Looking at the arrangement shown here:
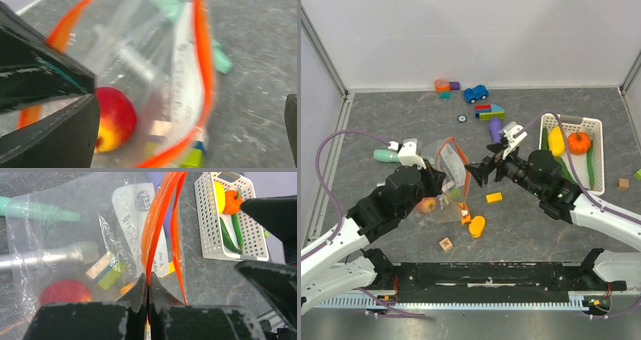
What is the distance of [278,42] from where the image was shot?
44.9 cm

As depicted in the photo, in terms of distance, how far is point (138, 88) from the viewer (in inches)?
18.06

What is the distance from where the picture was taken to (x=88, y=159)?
0.458 feet

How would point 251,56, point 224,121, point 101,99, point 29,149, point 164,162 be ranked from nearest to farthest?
point 29,149 < point 164,162 < point 101,99 < point 224,121 < point 251,56

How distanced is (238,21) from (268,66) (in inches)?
3.80

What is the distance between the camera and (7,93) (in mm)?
205

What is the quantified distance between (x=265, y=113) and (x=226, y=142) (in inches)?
2.47

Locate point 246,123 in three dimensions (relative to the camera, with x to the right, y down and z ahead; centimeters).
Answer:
(12.3, 5.0, 39.8)

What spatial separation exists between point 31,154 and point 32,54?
116 millimetres

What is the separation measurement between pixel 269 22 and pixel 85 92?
35.2 centimetres

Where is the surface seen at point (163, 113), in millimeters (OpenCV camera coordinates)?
(20, 36, 406)

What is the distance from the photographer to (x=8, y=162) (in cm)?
8.4

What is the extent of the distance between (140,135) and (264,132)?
0.152 m

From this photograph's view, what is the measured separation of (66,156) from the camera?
0.117 meters

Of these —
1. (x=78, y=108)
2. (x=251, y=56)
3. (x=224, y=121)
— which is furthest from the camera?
(x=251, y=56)

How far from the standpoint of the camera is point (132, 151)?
41.4cm

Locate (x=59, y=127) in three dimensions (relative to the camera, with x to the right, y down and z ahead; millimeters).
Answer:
(-28, 14, 110)

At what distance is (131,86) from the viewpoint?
18.37 inches

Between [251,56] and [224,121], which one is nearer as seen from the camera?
[224,121]

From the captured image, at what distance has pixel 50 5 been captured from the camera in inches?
24.74

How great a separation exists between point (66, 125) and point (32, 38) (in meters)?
0.102
